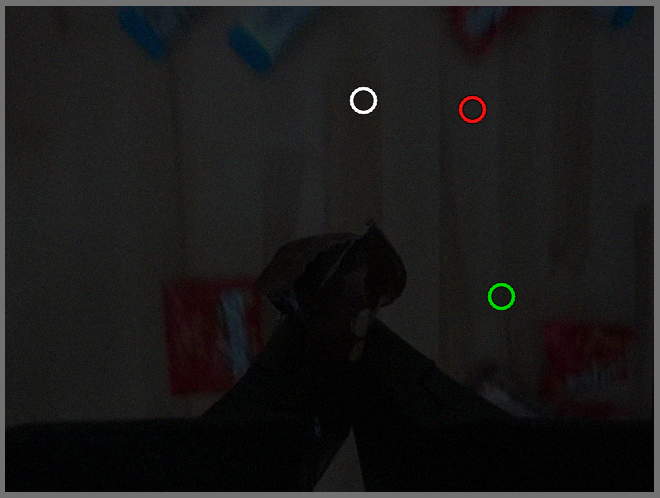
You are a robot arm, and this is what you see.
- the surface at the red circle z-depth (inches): 13.1
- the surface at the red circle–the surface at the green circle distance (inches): 5.6
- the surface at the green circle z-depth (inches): 13.6
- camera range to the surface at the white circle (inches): 12.4
